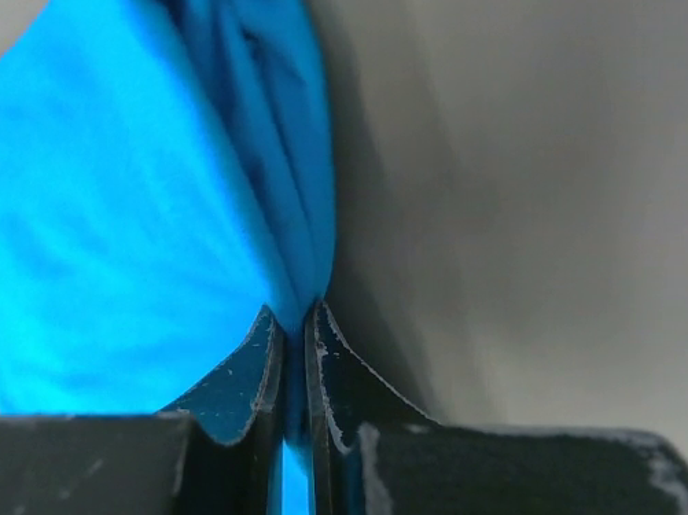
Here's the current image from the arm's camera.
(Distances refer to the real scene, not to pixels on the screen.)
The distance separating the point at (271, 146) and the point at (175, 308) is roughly 6.5 cm.
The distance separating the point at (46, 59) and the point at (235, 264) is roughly 8.6 cm.
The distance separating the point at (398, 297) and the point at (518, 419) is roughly 4.5 cm.
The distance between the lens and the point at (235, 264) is 14.5 cm.
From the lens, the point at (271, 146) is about 13.0 cm away.
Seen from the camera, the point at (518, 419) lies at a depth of 14.6 cm.
